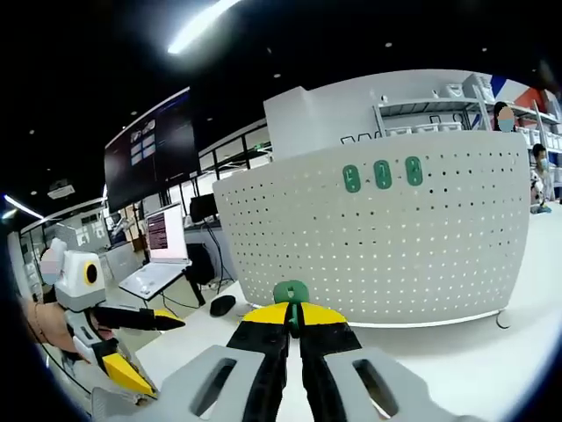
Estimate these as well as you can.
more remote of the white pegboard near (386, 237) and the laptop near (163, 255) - the laptop
